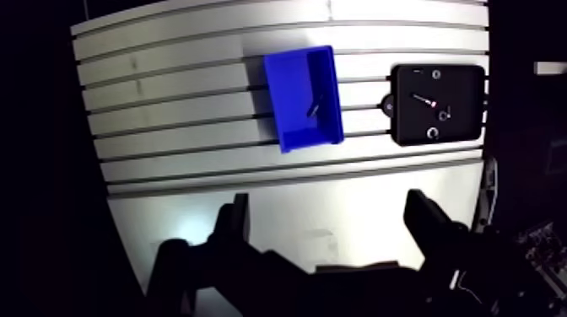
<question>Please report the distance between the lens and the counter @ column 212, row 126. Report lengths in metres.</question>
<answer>Relative to the camera, the counter @ column 212, row 126 sits at a depth of 0.564 metres.</answer>
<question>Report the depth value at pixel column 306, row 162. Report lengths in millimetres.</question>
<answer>The camera sees pixel column 306, row 162 at a depth of 594 millimetres.</answer>
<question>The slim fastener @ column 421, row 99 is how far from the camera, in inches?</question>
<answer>The z-distance from the camera to the slim fastener @ column 421, row 99 is 21.1 inches.</answer>
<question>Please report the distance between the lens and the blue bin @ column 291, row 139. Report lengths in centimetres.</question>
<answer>Looking through the camera, the blue bin @ column 291, row 139 is about 54.9 centimetres away.</answer>
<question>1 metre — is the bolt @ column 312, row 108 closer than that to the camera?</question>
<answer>Yes.</answer>
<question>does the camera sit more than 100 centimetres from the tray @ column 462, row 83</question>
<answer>No.</answer>
